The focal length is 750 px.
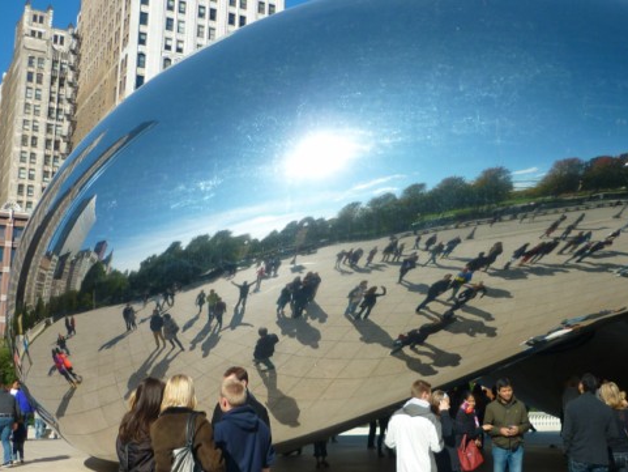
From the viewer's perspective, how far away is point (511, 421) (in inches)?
280

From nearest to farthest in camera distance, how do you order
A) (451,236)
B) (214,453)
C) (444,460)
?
1. (214,453)
2. (451,236)
3. (444,460)

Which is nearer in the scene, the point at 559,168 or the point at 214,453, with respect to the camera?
the point at 214,453

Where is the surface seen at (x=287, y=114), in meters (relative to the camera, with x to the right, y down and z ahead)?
(-0.20, -0.94, 5.81)

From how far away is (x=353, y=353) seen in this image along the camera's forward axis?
5519 mm

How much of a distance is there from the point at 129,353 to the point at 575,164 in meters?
3.63

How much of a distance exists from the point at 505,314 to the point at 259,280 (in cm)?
189

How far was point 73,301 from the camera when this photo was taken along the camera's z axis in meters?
5.93

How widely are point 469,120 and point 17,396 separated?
11211mm

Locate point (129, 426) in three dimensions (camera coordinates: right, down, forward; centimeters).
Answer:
(-105, 109, 433)

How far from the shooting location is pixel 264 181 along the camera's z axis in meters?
5.58

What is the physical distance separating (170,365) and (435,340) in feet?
6.54

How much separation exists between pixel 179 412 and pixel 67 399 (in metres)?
2.69

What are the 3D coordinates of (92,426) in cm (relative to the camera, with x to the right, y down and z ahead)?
(-186, 160, 636)

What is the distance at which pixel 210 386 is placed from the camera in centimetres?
567

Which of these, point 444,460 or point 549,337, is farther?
point 444,460

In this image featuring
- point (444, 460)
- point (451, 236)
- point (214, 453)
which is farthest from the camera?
point (444, 460)

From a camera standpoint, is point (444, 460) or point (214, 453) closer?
point (214, 453)

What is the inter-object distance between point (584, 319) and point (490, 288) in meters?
1.07

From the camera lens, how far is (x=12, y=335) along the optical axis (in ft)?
22.5

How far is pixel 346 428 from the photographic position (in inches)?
249

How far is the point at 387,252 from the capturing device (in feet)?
17.7

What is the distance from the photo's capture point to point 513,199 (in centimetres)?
549
